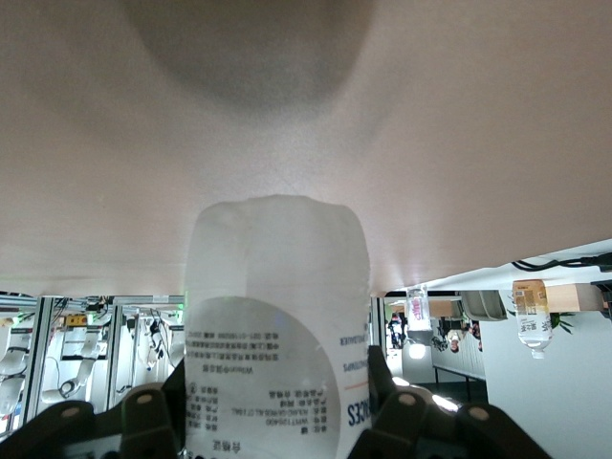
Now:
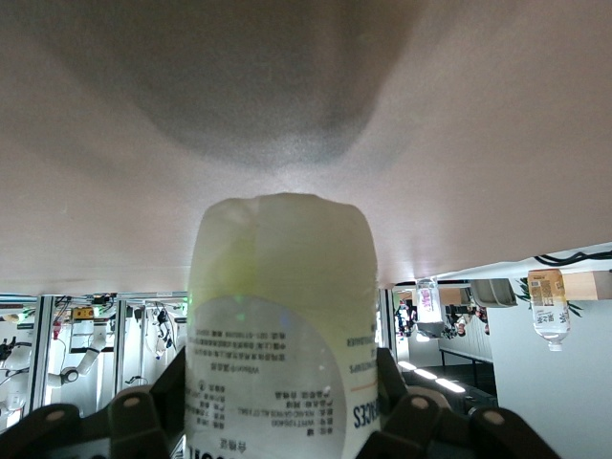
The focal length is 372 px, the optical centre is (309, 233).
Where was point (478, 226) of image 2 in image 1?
[450, 225]
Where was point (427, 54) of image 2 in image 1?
[383, 83]
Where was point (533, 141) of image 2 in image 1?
[472, 146]
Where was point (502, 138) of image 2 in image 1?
[449, 143]
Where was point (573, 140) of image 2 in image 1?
[503, 147]
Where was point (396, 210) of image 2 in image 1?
[377, 207]
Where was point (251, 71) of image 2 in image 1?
[265, 91]
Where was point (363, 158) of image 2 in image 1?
[346, 157]
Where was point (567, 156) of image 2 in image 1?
[503, 160]
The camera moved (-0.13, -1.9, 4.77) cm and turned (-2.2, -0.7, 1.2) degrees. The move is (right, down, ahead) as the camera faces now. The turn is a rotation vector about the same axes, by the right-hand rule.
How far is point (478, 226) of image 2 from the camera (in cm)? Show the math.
In image 1: (450, 225)
Lens distortion: small
Without the rotation = (450, 225) rotated by (2.2, 0.7, -1.2) degrees = (455, 208)
Parallax in x = 455 - 478 = -23 px
Pixels from centre = 455 - 309 = 146 px
Depth = (focal length * move right - pixels from centre * move ahead) / parallax = (372 * (-0.13) - 146 * 4.77) / (-23) = (-48.36 - 696.42) / (-23) = -744.78 / (-23) = 32.4 cm
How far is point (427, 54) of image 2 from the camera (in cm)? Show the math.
In image 1: (383, 83)
Lens distortion: small
Without the rotation = (383, 83) rotated by (2.2, 0.7, -1.2) degrees = (386, 64)
Parallax in x = 386 - 427 = -41 px
Pixels from centre = 386 - 309 = 77 px
Depth = (focal length * move right - pixels from centre * move ahead) / parallax = (372 * (-0.13) - 77 * 4.77) / (-41) = (-48.36 - 367.29) / (-41) = -415.65 / (-41) = 10.1 cm
